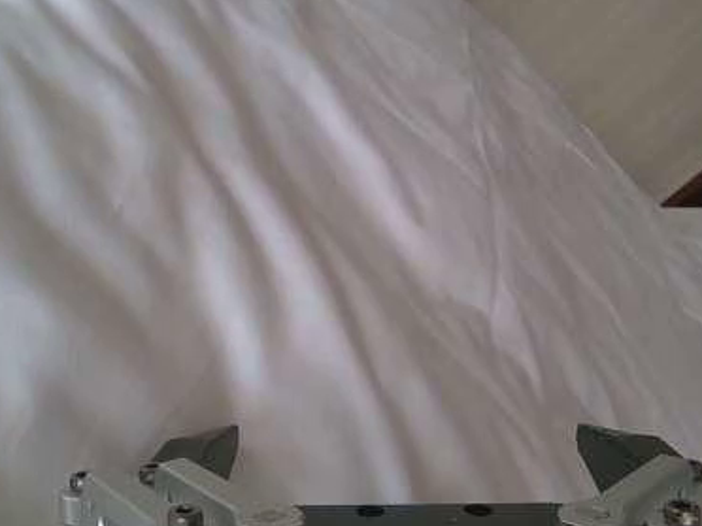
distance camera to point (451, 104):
0.657 m
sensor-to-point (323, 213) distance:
0.351 m
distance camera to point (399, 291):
0.351 m
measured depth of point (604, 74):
3.375 m
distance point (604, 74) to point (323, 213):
3.351 m
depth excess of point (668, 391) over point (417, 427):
0.297 m
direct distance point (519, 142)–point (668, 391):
0.317 m
